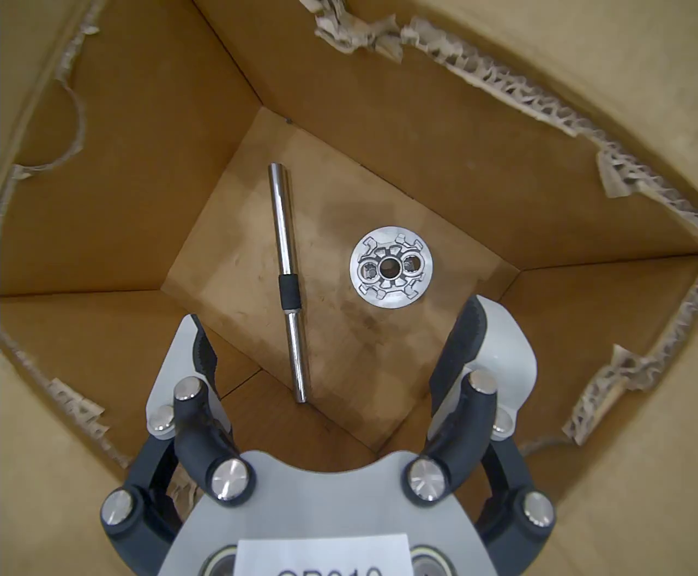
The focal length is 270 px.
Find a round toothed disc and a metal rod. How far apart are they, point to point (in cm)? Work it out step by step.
Round toothed disc: at (390, 268), depth ≈ 24.4 cm
Metal rod: at (287, 284), depth ≈ 24.5 cm
Gap in the image plane ≈ 9.6 cm
Depth gap = 24.5 − 24.4 = 0.1 cm
Distance = √(gap in the image plane² + depth gap²) = √(9.6² + 0.1²) = 9.6 cm
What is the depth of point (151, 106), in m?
0.172
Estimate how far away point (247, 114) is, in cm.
24.7
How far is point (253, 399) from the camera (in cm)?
23.0
